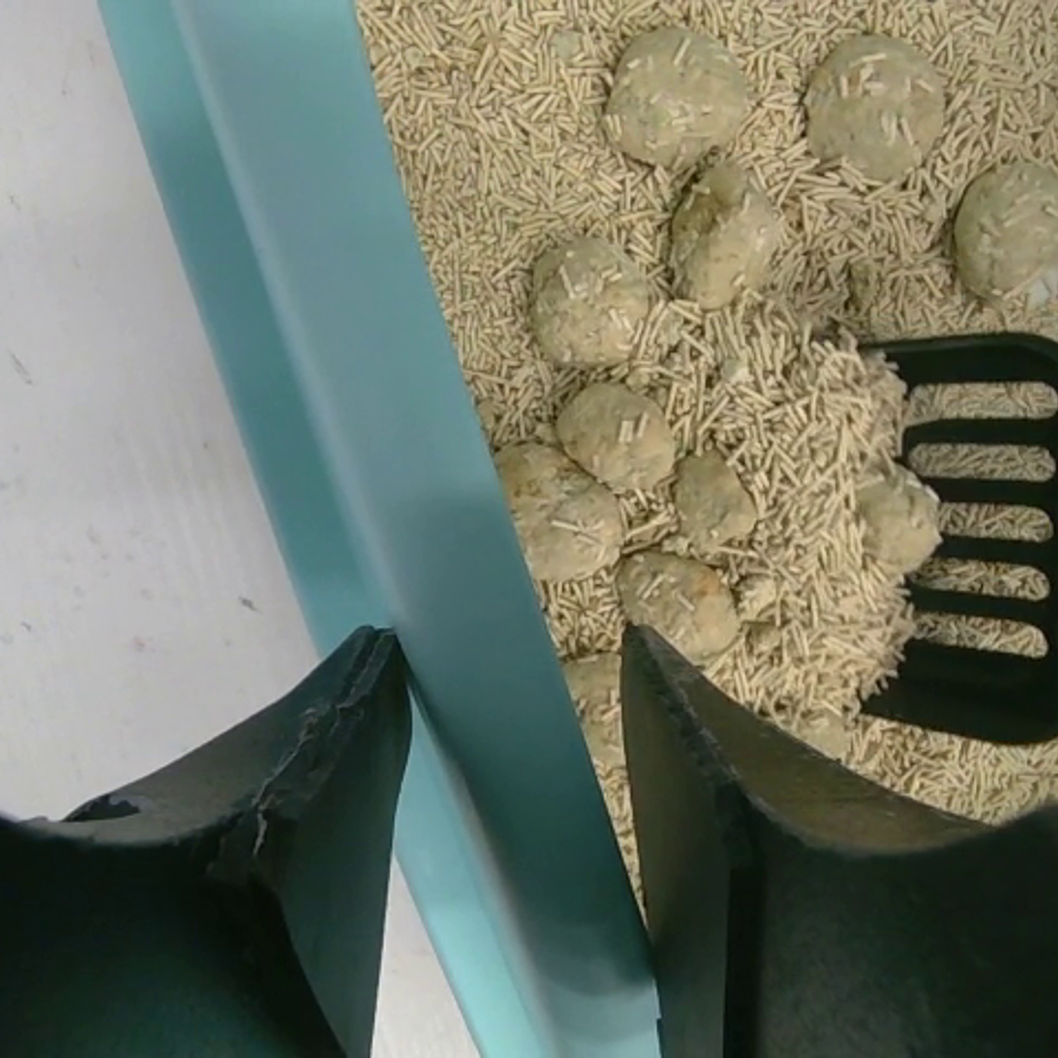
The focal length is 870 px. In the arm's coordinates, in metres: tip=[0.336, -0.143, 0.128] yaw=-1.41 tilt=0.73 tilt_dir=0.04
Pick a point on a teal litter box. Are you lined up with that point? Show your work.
Teal litter box: at (258, 120)
Going straight down, the gripper lands at: (517, 642)
Error right in the picture: about -0.033 m
Error up in the picture: about 0.072 m
Picture right, in the arm's axes = (cos(yaw), sin(yaw)) = (cos(-1.41), sin(-1.41)) = (0.160, -0.987)
Picture up, in the arm's axes = (-sin(yaw), cos(yaw)) = (0.987, 0.160)
Move = error right * picture right + error up * picture up = -0.033 * (0.160, -0.987) + 0.072 * (0.987, 0.160) = (0.066, 0.044) m
New position = tip + move = (0.336, -0.143) + (0.066, 0.044) = (0.402, -0.099) m
Length of the move = sqrt(0.066^2 + 0.044^2) = 0.079 m
Lined up (within 0.02 m)? 0.079 >= 0.02, so no
